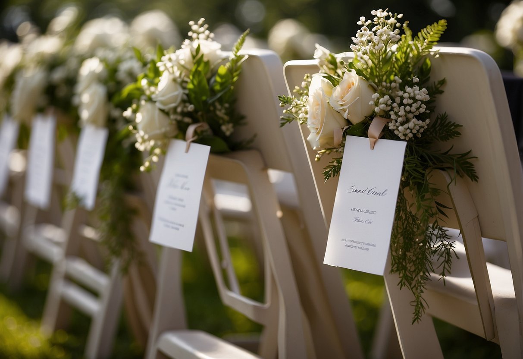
For this image, determine the depth of the beige ribbon at [376, 130].
[1] 63.4 centimeters
[2] 116.6 centimeters
[3] 18.8 centimeters
[4] 34.5 centimeters
[2]
Work out how far the escort card at [365, 205] is from the camera's viewpoint.
[1] 257.5 centimeters
[2] 24.4 centimeters
[3] 53.5 centimeters
[4] 117.4 centimeters
[4]
What would you say the width of the escort card at [365, 205] is?
[1] 8.2 centimeters
[2] 3.8 centimeters
[3] 17.7 centimeters
[4] 38.2 centimeters
[1]
What is the longest dimension of the escort card at [365, 205]?
[1] 17.8 centimeters
[2] 188.2 centimeters
[3] 39.0 centimeters
[4] 85.7 centimeters
[1]
Next: overall length of the beige ribbon at [376, 130].
[1] 13.3 centimeters
[2] 7.7 centimeters
[3] 4.5 centimeters
[3]
Could you tell me how long the floral arrangement at [404, 116] is in the real world?
[1] 41.7 centimeters
[2] 29.7 centimeters
[3] 58.6 centimeters
[4] 21.1 centimeters
[1]
